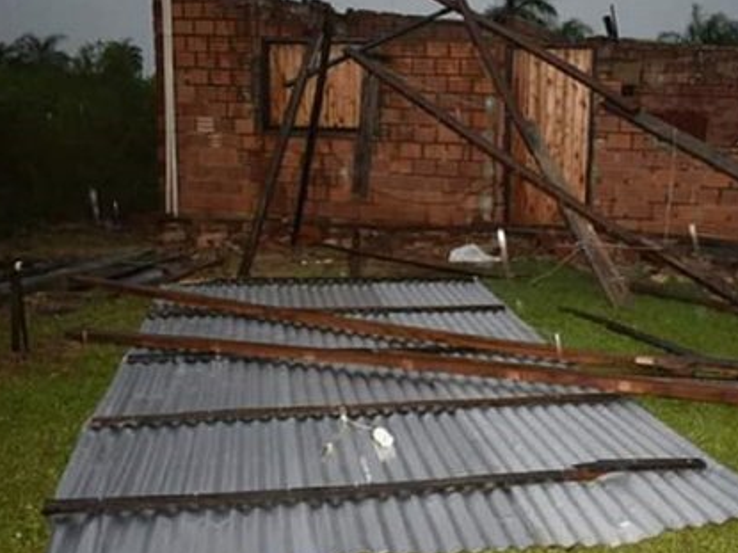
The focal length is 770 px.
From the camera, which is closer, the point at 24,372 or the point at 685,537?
the point at 685,537

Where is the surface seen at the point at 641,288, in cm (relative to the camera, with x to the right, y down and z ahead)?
(275, 13, 758)

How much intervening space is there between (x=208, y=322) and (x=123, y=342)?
81 centimetres

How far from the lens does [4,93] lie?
40.5 feet

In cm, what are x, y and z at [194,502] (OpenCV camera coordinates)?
(-73, 95, 333)

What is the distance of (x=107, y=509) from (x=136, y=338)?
84.9 inches

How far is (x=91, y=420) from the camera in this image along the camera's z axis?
4.16m

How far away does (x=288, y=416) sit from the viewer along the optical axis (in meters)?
4.23

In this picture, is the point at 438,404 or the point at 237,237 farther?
the point at 237,237

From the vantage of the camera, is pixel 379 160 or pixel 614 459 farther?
pixel 379 160

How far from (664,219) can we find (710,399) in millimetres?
5244

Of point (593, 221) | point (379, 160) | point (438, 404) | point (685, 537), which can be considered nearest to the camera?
point (685, 537)

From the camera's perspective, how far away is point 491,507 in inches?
132

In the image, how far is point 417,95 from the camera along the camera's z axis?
6.68 meters

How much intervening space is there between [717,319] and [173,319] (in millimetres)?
4718

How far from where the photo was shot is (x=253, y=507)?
334 centimetres

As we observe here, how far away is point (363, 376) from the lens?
4.90 meters

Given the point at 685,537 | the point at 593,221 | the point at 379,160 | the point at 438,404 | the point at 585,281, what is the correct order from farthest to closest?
the point at 379,160
the point at 585,281
the point at 593,221
the point at 438,404
the point at 685,537

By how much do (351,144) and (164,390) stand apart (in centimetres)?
579

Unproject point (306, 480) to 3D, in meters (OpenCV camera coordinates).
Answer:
(-0.28, 0.92, 3.54)

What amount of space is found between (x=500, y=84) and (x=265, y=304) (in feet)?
9.60

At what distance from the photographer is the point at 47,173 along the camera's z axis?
40.5ft

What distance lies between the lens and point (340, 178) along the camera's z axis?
9.93 m
